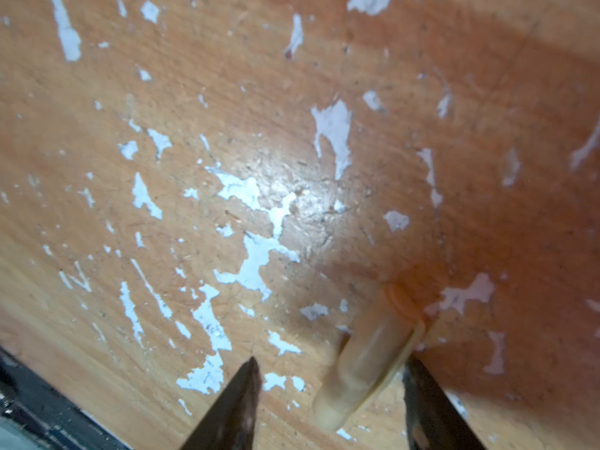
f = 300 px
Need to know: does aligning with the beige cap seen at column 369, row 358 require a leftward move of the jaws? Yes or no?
No
